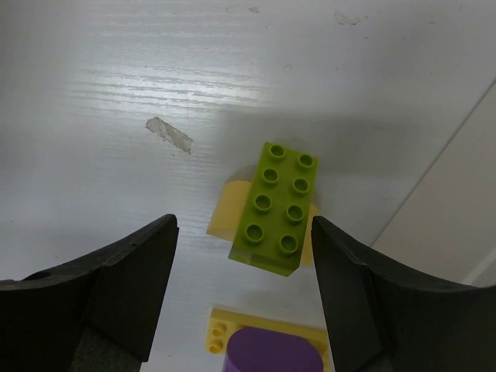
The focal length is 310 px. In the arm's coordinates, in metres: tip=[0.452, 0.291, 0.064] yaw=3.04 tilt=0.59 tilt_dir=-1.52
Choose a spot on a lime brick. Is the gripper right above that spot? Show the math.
Lime brick: at (275, 208)
Where the gripper would land: (242, 222)
Error right in the image ≈ 0.016 m
Error up in the image ≈ 0.009 m
Image right, in the arm's axes = (cos(yaw), sin(yaw)) = (cos(3.04), sin(3.04)) = (-0.995, 0.101)
Image up, in the arm's axes = (-sin(yaw), cos(yaw)) = (-0.101, -0.995)
Move = error right · image right + error up · image up = 0.016 · (-0.995, 0.101) + 0.009 · (-0.101, -0.995) = (-0.017, -0.007) m
New position = tip + move = (0.452, 0.291) + (-0.017, -0.007) = (0.435, 0.284) m
Distance to move = √((-0.017)² + (-0.007)²) = 0.018 m
Lined up (within 0.02 m)? 0.018 < 0.02, so yes
